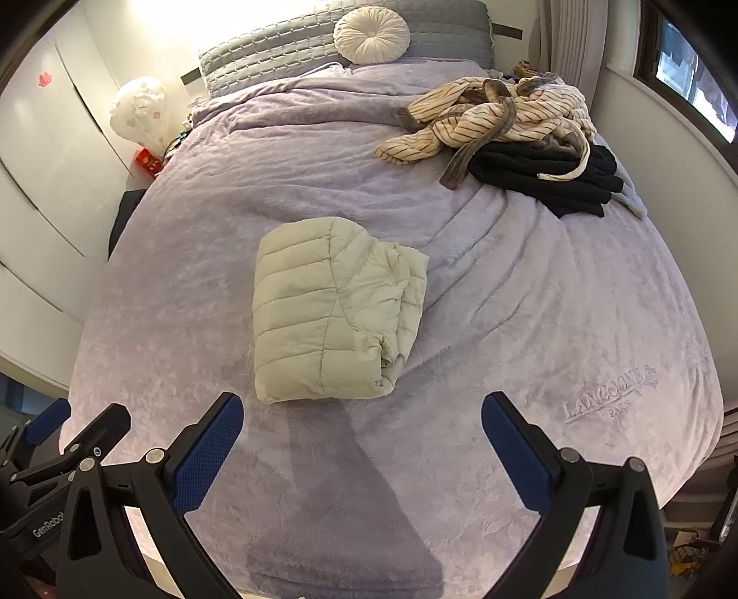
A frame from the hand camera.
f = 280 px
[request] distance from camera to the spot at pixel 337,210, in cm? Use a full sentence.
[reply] Relative to the camera, the spot at pixel 337,210 sits at a depth of 56.3 cm.
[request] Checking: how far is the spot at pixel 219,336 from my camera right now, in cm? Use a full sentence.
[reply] The estimated depth of the spot at pixel 219,336 from the camera is 46.2 cm.
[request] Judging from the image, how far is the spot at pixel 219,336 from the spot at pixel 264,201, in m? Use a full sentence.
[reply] The actual distance between the spot at pixel 219,336 and the spot at pixel 264,201 is close to 0.353 m.
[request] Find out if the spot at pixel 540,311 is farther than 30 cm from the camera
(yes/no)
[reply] Yes
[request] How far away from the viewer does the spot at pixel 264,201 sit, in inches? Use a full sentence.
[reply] The spot at pixel 264,201 is at a depth of 24.5 in.
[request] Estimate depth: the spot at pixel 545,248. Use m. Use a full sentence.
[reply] Looking through the camera, the spot at pixel 545,248 is about 0.426 m away.
